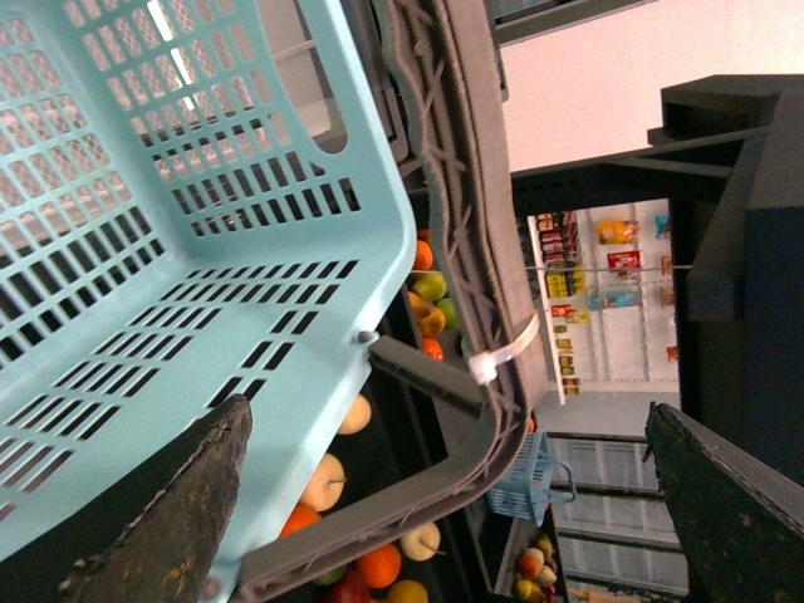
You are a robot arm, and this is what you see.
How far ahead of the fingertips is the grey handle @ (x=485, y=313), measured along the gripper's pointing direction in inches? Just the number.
1.9
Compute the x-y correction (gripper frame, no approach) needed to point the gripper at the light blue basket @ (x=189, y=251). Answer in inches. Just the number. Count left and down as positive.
[+7.0, +3.7]
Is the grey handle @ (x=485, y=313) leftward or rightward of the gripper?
right
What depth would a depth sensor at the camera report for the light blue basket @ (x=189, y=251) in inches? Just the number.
15.7
